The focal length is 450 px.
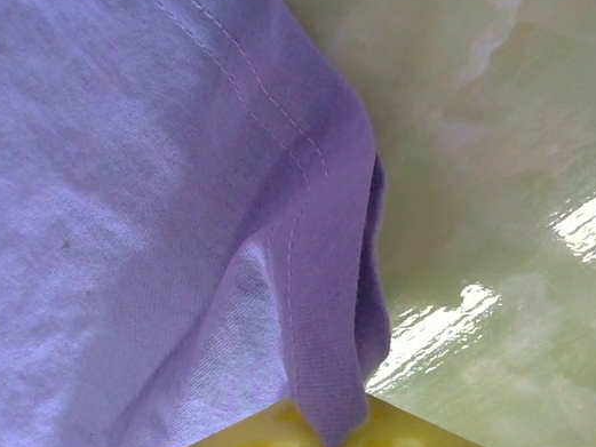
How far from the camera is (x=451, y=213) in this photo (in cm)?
10.4

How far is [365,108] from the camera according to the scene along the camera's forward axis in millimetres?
102

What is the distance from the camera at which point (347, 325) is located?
83 mm

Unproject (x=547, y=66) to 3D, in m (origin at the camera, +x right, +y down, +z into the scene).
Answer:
(0.051, -0.032, 0.089)

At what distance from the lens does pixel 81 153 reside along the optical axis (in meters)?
0.125

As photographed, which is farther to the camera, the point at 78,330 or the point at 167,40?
the point at 78,330

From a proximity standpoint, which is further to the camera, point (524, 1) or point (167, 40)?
point (167, 40)

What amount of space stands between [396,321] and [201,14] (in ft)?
0.290

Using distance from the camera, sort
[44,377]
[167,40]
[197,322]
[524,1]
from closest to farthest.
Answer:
[524,1], [167,40], [197,322], [44,377]

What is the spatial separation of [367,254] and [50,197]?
9.3cm

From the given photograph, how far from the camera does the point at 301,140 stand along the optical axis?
0.104 meters

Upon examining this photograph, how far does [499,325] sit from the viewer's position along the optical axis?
0.357 ft

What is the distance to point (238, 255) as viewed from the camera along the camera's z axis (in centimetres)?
11.5

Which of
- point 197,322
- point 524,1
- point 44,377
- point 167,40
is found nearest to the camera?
point 524,1

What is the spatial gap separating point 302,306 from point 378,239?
0.102ft

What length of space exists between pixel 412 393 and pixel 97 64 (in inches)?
4.73

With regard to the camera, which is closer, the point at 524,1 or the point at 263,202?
the point at 524,1

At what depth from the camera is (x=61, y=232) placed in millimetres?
135

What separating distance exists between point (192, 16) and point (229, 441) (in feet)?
0.293

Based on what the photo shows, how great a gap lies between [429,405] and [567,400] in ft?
0.117

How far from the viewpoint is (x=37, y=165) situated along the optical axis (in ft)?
0.428

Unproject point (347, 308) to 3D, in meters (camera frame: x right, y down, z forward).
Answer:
(0.010, 0.016, 0.085)

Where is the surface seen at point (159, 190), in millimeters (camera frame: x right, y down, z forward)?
(-37, -9, 122)
